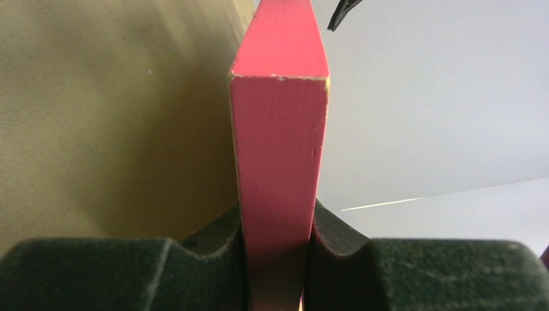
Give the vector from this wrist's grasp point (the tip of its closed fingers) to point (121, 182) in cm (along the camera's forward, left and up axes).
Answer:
(4.8, 11.1, -0.1)

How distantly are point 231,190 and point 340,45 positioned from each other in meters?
0.498

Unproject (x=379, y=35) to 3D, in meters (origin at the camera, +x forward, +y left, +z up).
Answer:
(0.655, -0.232, 0.291)

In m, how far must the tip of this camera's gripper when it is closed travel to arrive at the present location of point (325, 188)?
0.792

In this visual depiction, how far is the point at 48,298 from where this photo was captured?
3.1 centimetres

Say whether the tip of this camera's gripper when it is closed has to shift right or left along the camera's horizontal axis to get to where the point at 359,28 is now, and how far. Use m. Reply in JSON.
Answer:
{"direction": "right", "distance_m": 0.188}

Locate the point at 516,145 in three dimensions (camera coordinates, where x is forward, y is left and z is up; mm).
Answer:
(749, -638, 40)

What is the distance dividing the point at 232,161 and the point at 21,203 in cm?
24.2

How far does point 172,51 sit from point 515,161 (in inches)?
36.05

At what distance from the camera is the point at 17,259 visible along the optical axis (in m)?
0.034

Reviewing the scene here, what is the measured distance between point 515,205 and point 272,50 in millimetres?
962

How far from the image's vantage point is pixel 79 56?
18.5 cm

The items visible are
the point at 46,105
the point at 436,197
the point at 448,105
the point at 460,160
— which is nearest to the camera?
the point at 46,105

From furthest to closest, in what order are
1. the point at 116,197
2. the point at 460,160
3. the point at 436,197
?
the point at 436,197
the point at 460,160
the point at 116,197

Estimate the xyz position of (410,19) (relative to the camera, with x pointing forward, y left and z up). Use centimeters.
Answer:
(62.5, -29.4, 31.7)

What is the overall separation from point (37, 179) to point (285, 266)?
0.146m

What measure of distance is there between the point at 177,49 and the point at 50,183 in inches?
7.73

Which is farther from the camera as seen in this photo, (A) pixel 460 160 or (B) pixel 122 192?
(A) pixel 460 160

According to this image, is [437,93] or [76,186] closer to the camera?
[76,186]

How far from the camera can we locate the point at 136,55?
0.782 feet

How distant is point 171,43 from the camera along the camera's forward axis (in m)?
0.292

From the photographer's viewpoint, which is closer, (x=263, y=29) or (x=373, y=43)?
(x=263, y=29)

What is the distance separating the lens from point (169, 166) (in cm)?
25.1

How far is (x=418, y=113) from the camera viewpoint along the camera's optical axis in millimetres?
740

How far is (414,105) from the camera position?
2.396ft

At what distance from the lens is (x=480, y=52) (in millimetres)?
640

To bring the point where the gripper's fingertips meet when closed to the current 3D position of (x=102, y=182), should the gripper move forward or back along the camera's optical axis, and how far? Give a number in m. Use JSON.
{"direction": "forward", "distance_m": 0.034}
